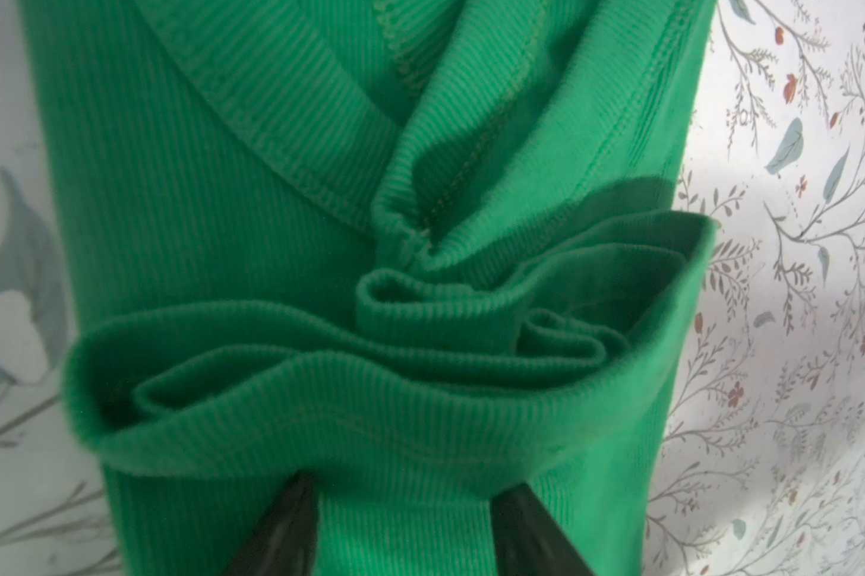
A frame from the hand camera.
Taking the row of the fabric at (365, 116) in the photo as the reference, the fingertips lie below it.
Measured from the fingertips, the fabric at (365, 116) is 8 cm away.
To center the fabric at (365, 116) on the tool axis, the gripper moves 1 cm to the left and 8 cm up.
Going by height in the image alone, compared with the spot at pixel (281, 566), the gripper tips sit higher.
